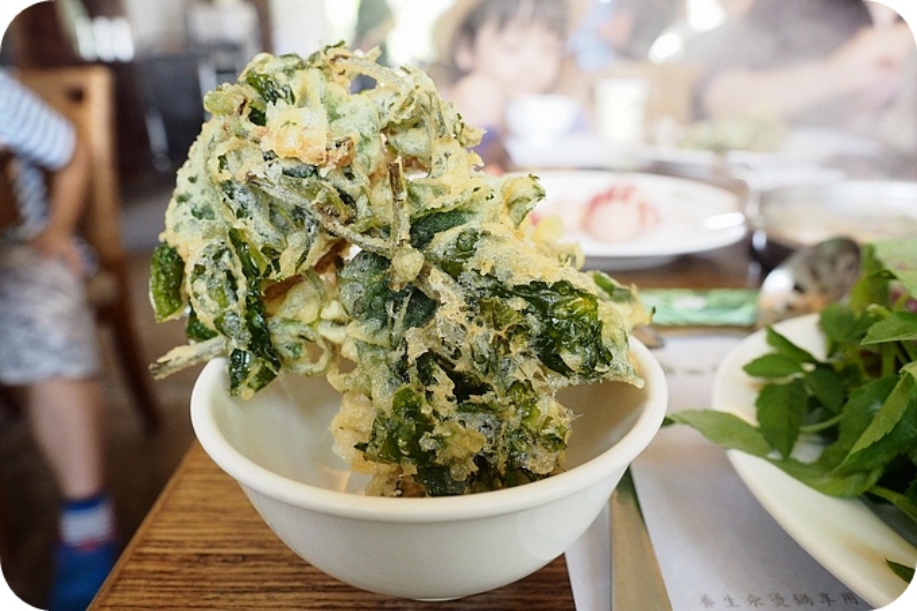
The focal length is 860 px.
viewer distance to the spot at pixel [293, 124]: 0.21 metres
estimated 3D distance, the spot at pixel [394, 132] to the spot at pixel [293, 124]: 0.03 metres
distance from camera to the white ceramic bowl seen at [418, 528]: 0.19 metres
